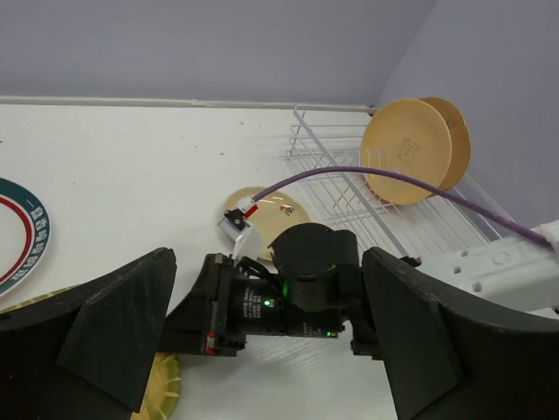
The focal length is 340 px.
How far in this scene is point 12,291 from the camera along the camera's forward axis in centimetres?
35.8

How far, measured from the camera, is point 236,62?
0.71 m

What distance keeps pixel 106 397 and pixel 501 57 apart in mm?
911

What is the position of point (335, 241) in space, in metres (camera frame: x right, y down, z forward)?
(0.043, 0.021, 0.274)

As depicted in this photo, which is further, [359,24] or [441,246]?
[359,24]

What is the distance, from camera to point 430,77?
871mm

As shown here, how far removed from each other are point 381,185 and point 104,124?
0.53 meters

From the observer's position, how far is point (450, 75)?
82.6cm

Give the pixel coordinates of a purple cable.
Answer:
(349,170)

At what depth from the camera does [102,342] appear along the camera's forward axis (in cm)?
9.1

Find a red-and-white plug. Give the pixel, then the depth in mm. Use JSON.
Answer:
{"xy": [248, 210], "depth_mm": 391}

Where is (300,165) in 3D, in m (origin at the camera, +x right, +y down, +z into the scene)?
(0.038, -0.099, 0.690)

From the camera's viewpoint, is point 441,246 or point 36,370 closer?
point 36,370

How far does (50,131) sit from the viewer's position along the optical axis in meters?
0.52

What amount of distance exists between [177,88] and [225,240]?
0.38 meters

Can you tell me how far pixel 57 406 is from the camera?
7.5 cm

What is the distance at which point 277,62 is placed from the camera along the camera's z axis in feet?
2.48

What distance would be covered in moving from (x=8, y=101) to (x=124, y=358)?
0.64m
